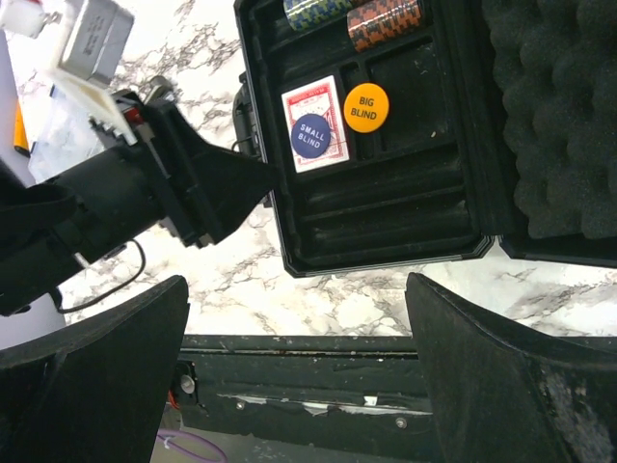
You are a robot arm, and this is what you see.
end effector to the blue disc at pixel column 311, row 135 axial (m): 0.265
